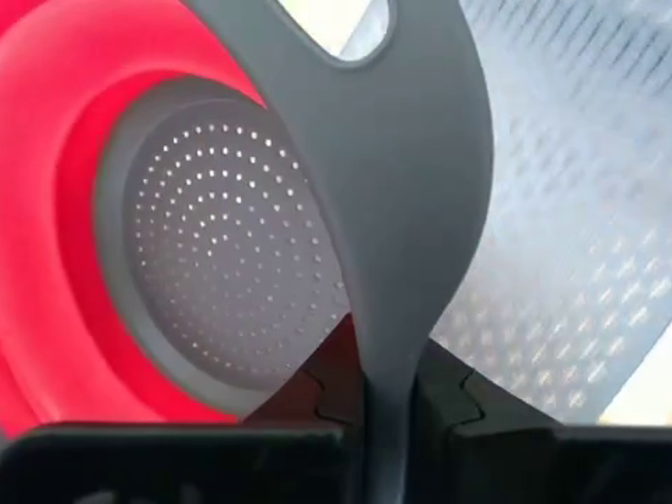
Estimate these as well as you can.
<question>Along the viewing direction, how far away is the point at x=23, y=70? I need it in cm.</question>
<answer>Somewhere near 15.4 centimeters.</answer>
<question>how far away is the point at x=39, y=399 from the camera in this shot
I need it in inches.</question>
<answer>Close to 7.2 inches.</answer>
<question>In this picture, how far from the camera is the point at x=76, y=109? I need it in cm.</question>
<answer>The camera is 16.6 centimeters from the point at x=76, y=109.</answer>
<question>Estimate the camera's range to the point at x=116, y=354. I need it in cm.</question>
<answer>I'd estimate 19.5 centimeters.</answer>
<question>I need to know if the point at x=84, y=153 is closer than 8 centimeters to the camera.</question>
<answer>Nope</answer>
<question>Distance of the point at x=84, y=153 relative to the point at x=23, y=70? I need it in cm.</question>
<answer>Straight line: 3.5 centimeters.</answer>
